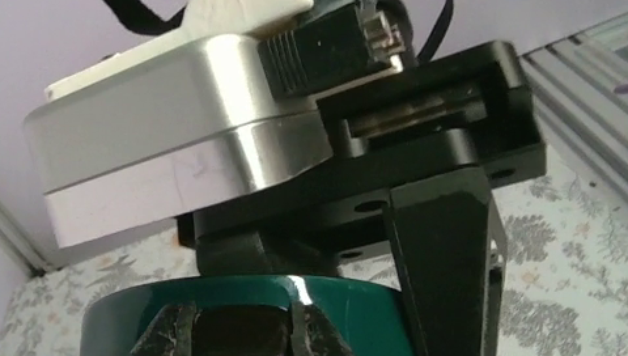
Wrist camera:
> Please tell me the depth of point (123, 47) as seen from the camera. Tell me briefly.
The depth is 65.2 centimeters.
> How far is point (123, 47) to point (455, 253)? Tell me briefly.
Roughly 61.2 centimeters in a straight line.
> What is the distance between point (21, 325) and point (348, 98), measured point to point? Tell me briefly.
My estimate is 71.4 centimeters.
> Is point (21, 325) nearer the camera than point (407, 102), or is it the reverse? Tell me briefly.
Point (407, 102) is closer to the camera.
